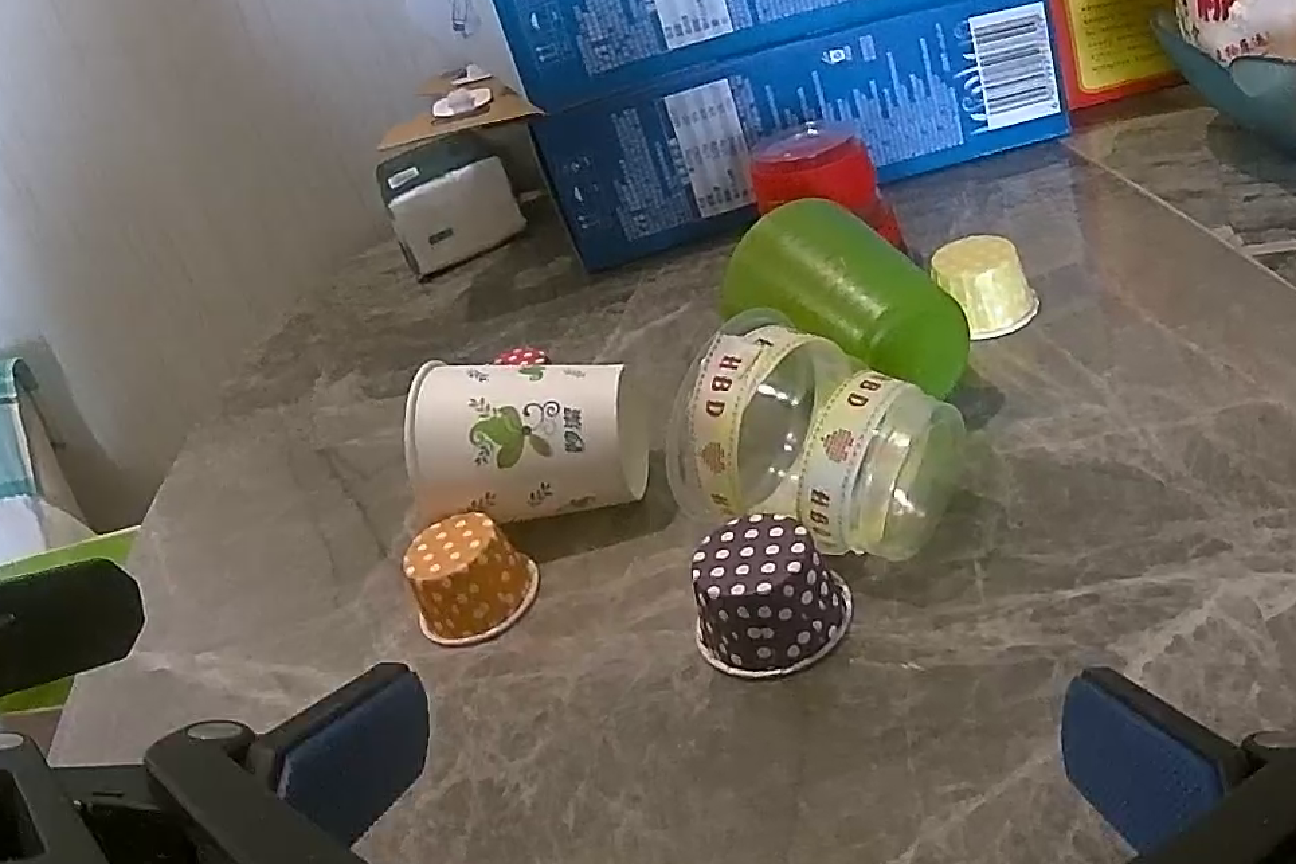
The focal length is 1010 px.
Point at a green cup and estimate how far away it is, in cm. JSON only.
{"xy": [848, 303], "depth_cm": 35.3}
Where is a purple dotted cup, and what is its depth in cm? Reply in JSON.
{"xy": [770, 598], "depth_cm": 28.6}
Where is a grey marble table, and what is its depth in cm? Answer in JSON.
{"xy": [1230, 484], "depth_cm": 30.4}
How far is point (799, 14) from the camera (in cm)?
51.7
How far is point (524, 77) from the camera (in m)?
0.509
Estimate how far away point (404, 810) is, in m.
0.287
